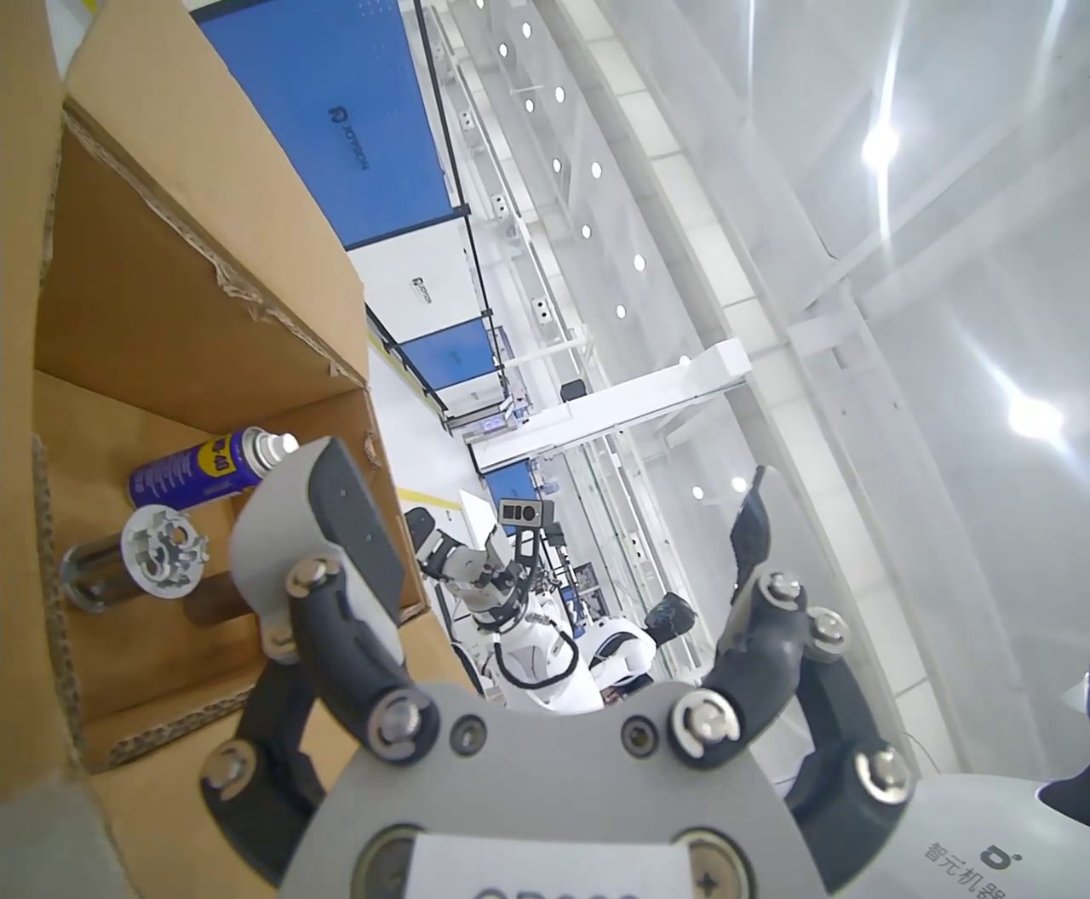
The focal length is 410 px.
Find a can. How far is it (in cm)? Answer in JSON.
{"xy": [203, 462], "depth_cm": 28.4}
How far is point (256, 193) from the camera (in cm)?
25.7
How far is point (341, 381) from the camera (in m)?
0.381
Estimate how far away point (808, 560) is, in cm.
8.6
